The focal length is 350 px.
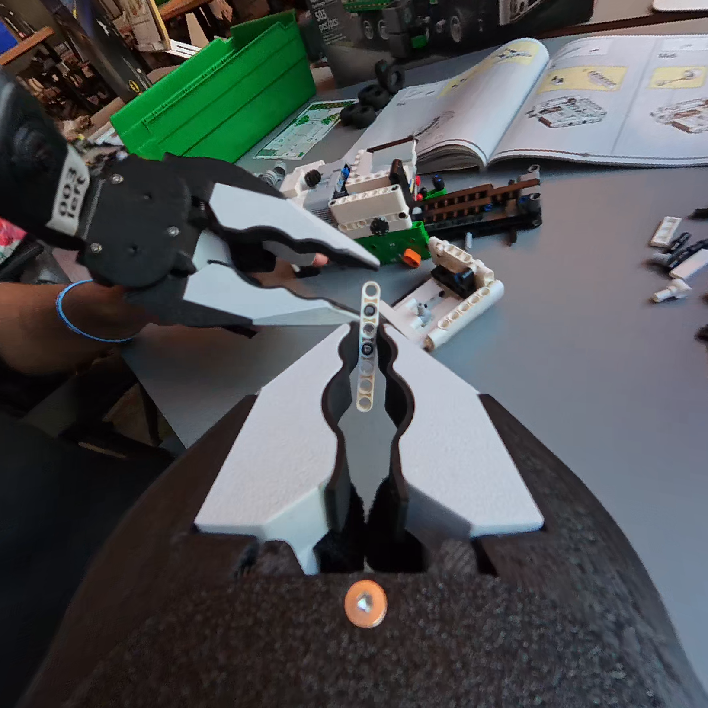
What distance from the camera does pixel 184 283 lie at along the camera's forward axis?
0.202m

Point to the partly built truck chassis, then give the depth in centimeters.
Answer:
(405, 209), 24.7 centimeters

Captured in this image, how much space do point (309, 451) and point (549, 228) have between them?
0.255m

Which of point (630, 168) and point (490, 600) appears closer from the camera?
point (490, 600)

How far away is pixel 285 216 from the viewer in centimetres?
20.3

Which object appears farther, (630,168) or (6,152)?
(630,168)

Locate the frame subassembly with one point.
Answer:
(450, 299)

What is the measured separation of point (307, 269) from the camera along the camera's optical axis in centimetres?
32.2

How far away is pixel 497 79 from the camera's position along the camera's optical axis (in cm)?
33.8

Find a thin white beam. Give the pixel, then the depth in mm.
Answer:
[368, 344], 143 mm

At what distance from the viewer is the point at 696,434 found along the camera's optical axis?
148 mm

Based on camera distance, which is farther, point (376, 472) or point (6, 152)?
point (376, 472)

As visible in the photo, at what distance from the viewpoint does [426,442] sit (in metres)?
0.079

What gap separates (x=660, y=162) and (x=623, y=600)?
12.22 inches

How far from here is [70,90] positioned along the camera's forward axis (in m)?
3.278

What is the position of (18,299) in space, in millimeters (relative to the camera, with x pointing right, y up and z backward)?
(-289, 46, -320)

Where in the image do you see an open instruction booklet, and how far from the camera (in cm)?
[585,114], 28.4 cm

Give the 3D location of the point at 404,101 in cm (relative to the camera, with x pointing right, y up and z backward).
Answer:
(6.6, 32.0, -45.0)

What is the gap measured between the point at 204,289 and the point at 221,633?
183 millimetres

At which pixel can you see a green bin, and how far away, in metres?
[226, 96], 0.522 metres

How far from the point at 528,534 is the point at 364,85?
655 mm

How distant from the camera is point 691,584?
124 mm
